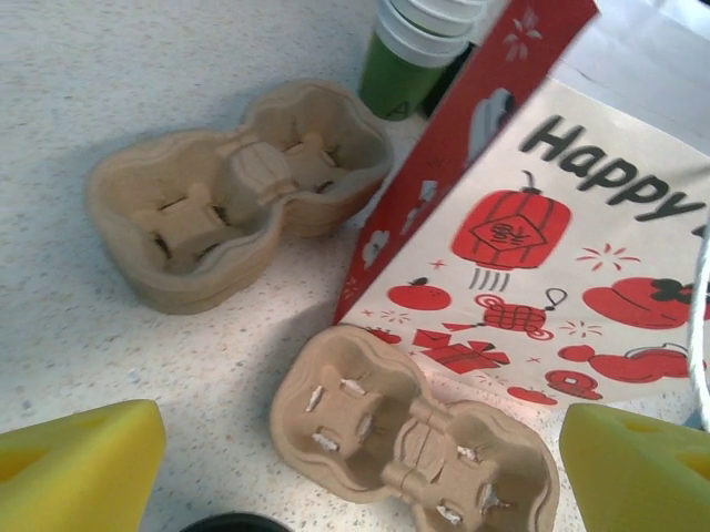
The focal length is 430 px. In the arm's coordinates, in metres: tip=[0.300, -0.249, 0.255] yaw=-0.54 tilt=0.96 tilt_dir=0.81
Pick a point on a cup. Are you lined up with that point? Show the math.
Cup: at (407, 58)
Going straight down, the gripper lands at: (259, 457)
Offset right in the picture ≈ 0.082 m
Offset up in the picture ≈ 0.313 m
Picture right, in the arm's axes = (cos(yaw), sin(yaw)) = (cos(-0.54), sin(-0.54)) = (0.858, -0.514)
Picture up, in the arm's axes = (-sin(yaw), cos(yaw)) = (0.514, 0.858)
Move = offset right × picture right + offset up × picture up = 0.082 × (0.858, -0.514) + 0.313 × (0.514, 0.858) = (0.231, 0.226) m
Target = tip + move = (0.300, -0.249) + (0.231, 0.226) = (0.531, -0.023) m
Length of the move = √(0.231² + 0.226²) = 0.323 m
Lined up (within 0.02 m)? 0.323 ≥ 0.02, so no
